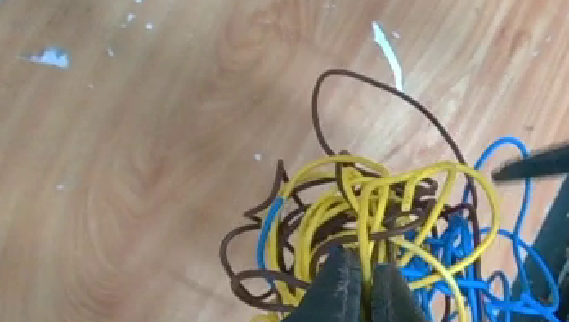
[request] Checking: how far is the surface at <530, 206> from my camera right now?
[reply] Depth: 33.5 cm.
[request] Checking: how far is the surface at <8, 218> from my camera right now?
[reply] Depth: 27.4 cm.
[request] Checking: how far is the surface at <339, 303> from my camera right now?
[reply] Depth: 11.2 cm.
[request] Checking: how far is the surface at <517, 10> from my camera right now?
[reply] Depth: 32.9 cm.
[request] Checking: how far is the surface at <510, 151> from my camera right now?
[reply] Depth: 32.9 cm.
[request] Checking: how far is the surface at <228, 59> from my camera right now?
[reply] Depth: 29.4 cm.
